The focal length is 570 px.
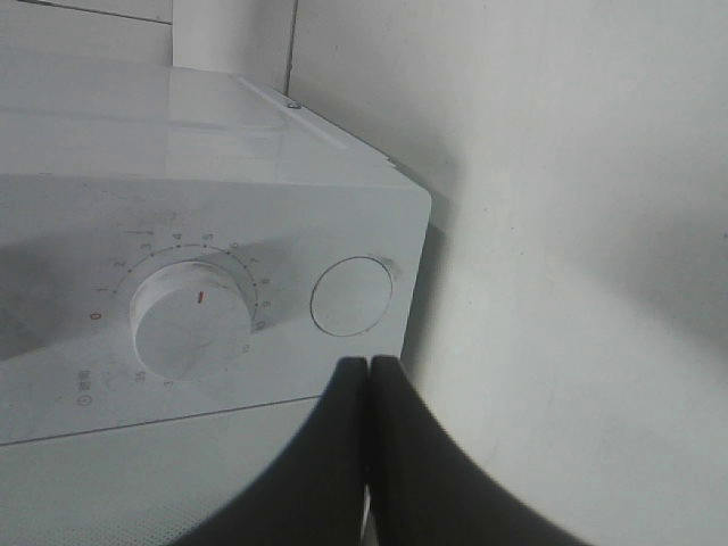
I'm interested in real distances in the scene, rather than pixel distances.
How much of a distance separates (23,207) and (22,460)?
9.1 centimetres

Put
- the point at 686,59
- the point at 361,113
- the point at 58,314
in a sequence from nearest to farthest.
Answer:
the point at 686,59
the point at 58,314
the point at 361,113

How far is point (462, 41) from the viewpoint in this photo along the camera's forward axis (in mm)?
235

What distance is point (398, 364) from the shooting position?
0.372 ft

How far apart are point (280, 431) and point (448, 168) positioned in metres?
0.132

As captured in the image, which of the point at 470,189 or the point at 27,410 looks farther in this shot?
the point at 470,189

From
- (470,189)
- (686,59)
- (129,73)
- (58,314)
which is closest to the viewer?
(686,59)

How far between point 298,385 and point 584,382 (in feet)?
0.360

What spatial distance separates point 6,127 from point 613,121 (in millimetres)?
199

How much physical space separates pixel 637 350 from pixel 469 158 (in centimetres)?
10.2

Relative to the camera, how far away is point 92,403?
0.649ft

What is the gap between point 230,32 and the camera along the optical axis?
0.571m

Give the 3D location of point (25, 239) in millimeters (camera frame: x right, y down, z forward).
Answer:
(-99, -3, 168)

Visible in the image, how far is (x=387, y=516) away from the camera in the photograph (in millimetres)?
81

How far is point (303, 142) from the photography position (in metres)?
0.262

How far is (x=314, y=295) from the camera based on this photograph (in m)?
0.217

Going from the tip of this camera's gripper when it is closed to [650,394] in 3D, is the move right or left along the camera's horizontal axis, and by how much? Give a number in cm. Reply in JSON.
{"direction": "right", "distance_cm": 7.9}

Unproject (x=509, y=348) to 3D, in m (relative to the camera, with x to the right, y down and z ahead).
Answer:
(0.054, 0.036, 0.210)

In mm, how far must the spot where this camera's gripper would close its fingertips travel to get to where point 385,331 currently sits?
119

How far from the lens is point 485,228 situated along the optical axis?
22.2 centimetres

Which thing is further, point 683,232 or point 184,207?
point 184,207

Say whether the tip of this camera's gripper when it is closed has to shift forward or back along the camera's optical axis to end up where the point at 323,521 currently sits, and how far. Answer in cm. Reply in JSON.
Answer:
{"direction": "back", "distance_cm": 5.7}

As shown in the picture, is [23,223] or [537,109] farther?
[537,109]

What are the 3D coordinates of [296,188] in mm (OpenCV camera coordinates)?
(-24, -22, 199)

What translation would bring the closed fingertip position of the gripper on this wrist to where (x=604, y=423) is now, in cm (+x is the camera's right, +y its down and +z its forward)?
(7.2, 2.1, 5.2)

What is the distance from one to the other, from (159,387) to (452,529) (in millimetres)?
168

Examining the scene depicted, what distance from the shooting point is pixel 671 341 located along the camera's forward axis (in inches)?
6.02
